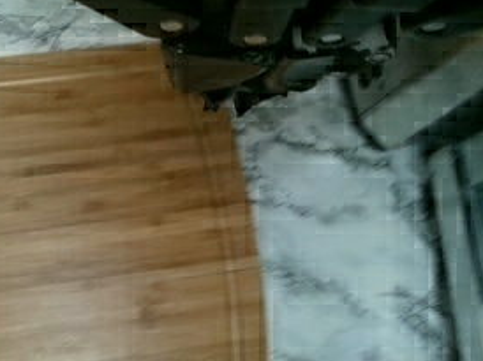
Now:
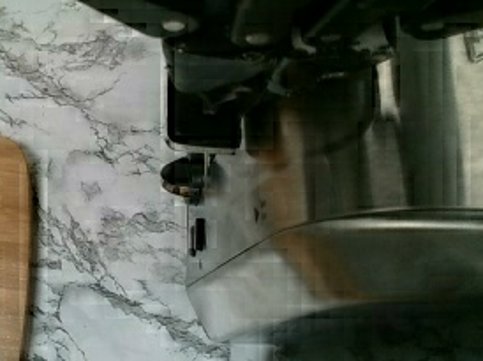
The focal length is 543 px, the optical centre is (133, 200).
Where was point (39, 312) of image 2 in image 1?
[243, 169]
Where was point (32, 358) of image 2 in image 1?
[249, 201]
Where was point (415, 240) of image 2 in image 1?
out of view
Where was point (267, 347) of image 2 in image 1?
[419, 149]
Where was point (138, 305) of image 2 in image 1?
[313, 146]
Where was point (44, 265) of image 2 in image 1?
[236, 133]
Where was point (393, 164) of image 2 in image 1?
out of view
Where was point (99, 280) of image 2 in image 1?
[279, 134]
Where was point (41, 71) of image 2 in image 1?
out of view
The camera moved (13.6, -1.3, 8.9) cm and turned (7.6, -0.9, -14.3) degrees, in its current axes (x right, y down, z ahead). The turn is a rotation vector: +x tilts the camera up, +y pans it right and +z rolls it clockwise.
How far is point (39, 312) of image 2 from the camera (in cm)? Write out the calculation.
In image 1: (243, 169)
Lens distortion: small
Without the rotation = (243, 169) rotated by (-7.6, 0.9, 14.3) degrees = (248, 270)
Parallax in x = 248 - 39 = 209 px
Pixels from centre = 248 - 133 = 115 px
Depth = (focal length × move right - pixels from centre × move ahead) / parallax = (543 × 13.6 - 115 × 8.9) / 209 = (7384.8 - 1023.5) / 209 = 6361.3 / 209 = 30.4 cm
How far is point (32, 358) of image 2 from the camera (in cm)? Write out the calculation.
In image 1: (249, 201)
Lens distortion: small
Without the rotation = (249, 201) rotated by (-7.6, 0.9, 14.3) degrees = (246, 303)
Parallax in x = 246 - 32 = 214 px
Pixels from centre = 246 - 133 = 113 px
Depth = (focal length × move right - pixels from centre × move ahead) / parallax = (543 × 13.6 - 113 × 8.9) / 214 = (7384.8 - 1005.7) / 214 = 6379.1 / 214 = 29.8 cm
